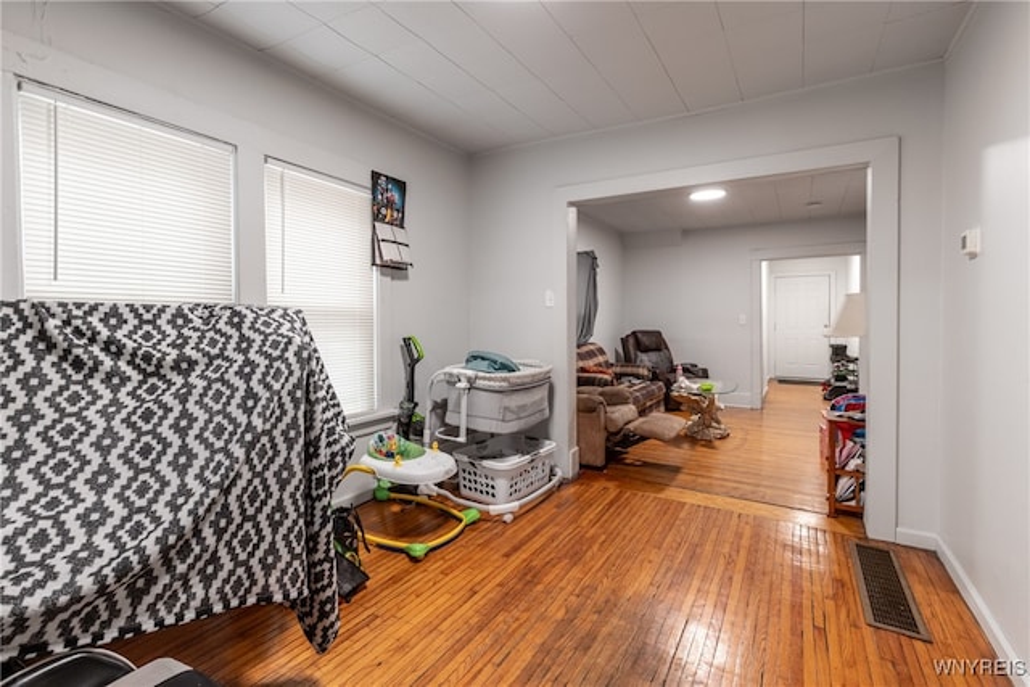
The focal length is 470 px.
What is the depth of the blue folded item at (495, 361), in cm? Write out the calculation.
Endpoints: (464, 360), (519, 366)
Actual size ≈ 34.9 cm
Apparent size = √((519 - 464)² + (366 - 360)²) = 55 px
Distance = focal length · actual size / apparent size = 470 · 34.9 / 55 = 298.2 cm
